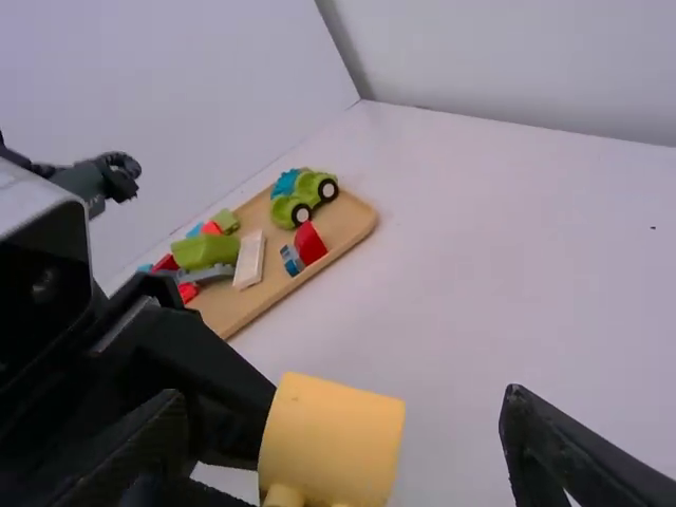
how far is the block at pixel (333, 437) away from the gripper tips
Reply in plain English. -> The straight-line distance between the gripper tips and the block at pixel (333, 437) is 0.7 centimeters.
